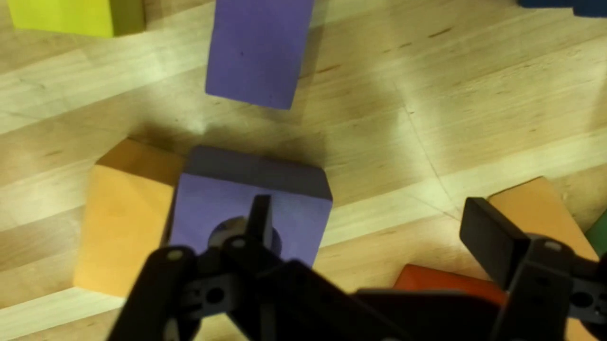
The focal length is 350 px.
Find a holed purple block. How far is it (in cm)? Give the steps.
Position in the image: (227, 196)
Endpoints: (174, 194), (326, 222)
Span in the image = √((326 − 174)² + (222 − 194)²) = 155 px
Real span ≈ 7.7 cm
Distance from the camera = focal length × real span ÷ span in the image = 350 × 7.7 ÷ 155 = 17.4 cm
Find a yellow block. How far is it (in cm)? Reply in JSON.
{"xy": [71, 16], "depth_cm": 13.2}
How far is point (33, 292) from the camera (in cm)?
23.3
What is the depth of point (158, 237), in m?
0.177
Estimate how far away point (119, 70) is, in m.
0.176
